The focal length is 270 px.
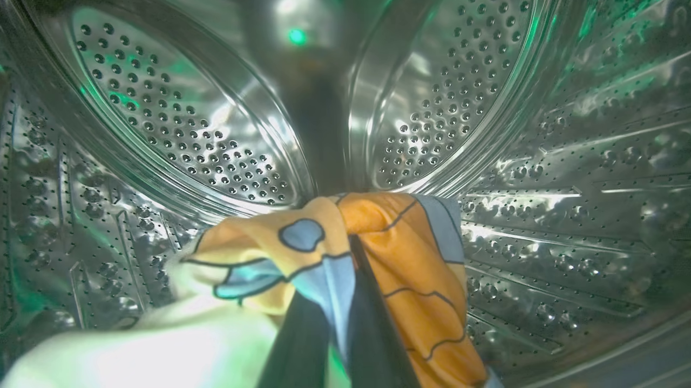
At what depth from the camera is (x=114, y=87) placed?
26.1 centimetres

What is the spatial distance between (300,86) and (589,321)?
31.3 centimetres

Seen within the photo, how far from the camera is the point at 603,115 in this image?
8.28 inches

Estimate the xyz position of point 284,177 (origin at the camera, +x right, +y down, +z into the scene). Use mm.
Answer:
(-79, -13, 343)

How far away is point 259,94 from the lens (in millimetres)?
280

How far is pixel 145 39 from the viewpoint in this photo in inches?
9.60

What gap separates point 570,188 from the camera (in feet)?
0.736

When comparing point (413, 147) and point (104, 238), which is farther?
point (413, 147)

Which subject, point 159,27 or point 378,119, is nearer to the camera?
point 159,27

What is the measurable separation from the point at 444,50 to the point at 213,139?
27.9 cm

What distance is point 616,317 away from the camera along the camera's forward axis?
6.49 inches

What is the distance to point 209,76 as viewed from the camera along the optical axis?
27.0 centimetres

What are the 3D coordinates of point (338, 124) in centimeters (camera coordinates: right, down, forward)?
(-0.8, -7.3, 30.5)

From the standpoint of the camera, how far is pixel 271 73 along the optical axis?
0.266 metres

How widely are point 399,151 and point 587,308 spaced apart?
0.234 metres

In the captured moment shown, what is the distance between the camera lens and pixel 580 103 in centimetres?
23.2

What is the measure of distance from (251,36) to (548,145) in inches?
12.09

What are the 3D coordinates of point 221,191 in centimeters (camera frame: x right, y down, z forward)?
(-16.5, 0.6, 34.8)

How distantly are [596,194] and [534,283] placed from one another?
8.8 cm

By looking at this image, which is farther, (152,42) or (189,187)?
(189,187)

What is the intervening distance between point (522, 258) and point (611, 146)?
0.117 metres
